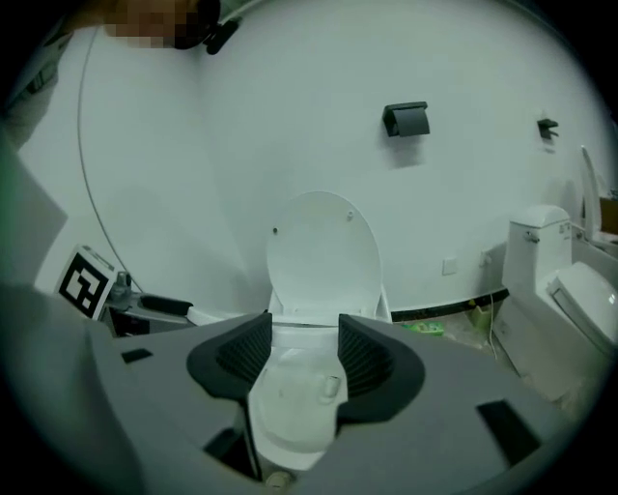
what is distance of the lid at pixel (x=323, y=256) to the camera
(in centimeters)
44.5 cm
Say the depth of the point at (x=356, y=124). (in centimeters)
53.3 cm
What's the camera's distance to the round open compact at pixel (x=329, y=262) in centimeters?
Not found
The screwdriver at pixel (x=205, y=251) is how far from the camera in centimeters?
Not in this picture
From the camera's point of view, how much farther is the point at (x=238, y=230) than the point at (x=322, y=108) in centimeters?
39.9 cm
